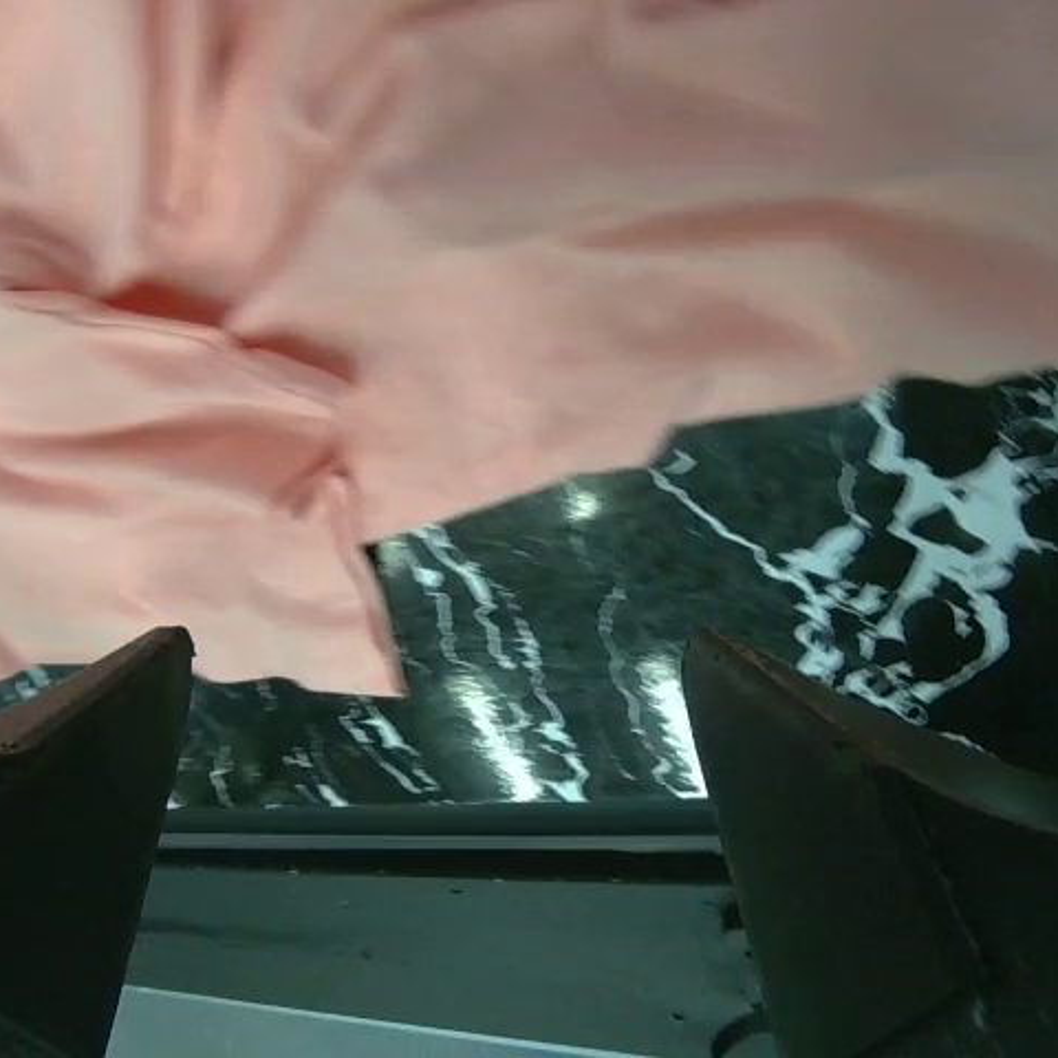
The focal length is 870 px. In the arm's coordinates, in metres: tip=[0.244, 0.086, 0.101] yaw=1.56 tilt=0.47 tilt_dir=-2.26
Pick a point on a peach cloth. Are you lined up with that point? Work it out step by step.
Peach cloth: pixel (139, 307)
Where the gripper would land: (565, 433)
Error right in the image ≈ -0.119 m
Error up in the image ≈ 0.022 m
Image right, in the arm's axes = (cos(yaw), sin(yaw)) = (cos(1.56), sin(1.56)) = (0.011, 1.000)
Image up, in the arm's axes = (-sin(yaw), cos(yaw)) = (-1.000, 0.011)
Move = error right * image right + error up * image up = -0.119 * (0.011, 1.000) + 0.022 * (-1.000, 0.011) = (-0.023, -0.119) m
New position = tip + move = (0.244, 0.086) + (-0.023, -0.119) = (0.221, -0.033) m
Distance to move = sqrt((-0.023)^2 + (-0.119)^2) = 0.121 m
Lined up (within 0.02 m)? 0.121 >= 0.02, so no
